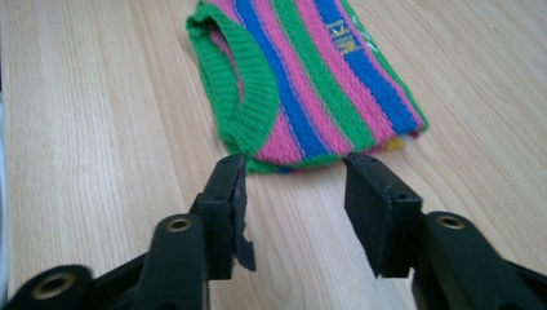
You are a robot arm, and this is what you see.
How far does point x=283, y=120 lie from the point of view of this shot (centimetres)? 18.0 centimetres
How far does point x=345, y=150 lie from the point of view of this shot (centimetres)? 17.3 centimetres
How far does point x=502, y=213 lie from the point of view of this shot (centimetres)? 18.4 centimetres
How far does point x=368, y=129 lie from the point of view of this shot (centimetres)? 17.9 centimetres
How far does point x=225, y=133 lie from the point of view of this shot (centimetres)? 17.4 centimetres
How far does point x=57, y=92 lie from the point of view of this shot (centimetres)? 17.5 centimetres
